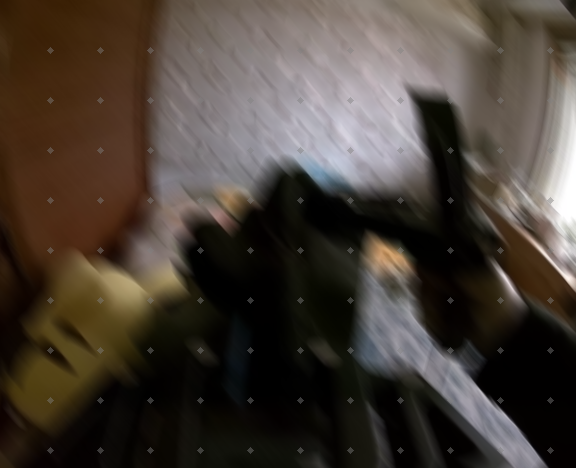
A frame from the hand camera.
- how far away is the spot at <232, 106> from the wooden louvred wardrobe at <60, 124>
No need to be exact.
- 1.37 meters.
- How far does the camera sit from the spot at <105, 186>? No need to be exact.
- 0.65 meters.
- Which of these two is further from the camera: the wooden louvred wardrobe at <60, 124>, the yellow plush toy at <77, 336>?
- The wooden louvred wardrobe.
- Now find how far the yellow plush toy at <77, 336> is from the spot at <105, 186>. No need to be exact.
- 0.54 meters.
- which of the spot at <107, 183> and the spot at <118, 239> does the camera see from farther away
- The spot at <118, 239>.
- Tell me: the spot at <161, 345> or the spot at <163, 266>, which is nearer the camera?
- The spot at <161, 345>.
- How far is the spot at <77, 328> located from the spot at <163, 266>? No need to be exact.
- 0.34 meters.
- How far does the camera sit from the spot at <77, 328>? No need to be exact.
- 0.28 meters.
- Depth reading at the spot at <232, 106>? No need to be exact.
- 1.61 meters.
